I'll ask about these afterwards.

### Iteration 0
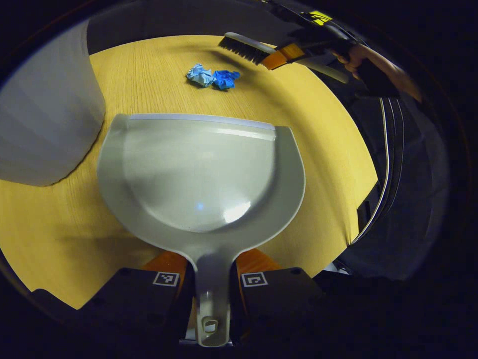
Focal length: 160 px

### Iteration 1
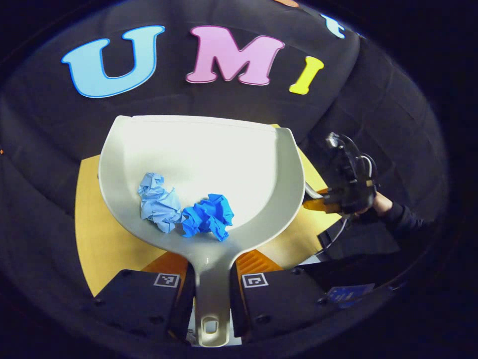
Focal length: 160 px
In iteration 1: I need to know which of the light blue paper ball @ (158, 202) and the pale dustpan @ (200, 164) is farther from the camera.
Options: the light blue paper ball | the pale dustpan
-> the pale dustpan
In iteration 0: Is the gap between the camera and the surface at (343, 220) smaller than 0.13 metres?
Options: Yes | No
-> No
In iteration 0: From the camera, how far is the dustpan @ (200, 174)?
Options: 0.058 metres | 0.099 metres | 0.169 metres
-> 0.169 metres
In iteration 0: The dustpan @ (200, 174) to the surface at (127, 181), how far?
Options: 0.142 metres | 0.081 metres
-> 0.081 metres
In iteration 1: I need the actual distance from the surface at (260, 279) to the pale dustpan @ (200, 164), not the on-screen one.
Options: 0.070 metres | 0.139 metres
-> 0.139 metres
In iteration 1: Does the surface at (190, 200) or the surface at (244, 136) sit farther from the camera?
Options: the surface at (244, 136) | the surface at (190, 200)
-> the surface at (244, 136)
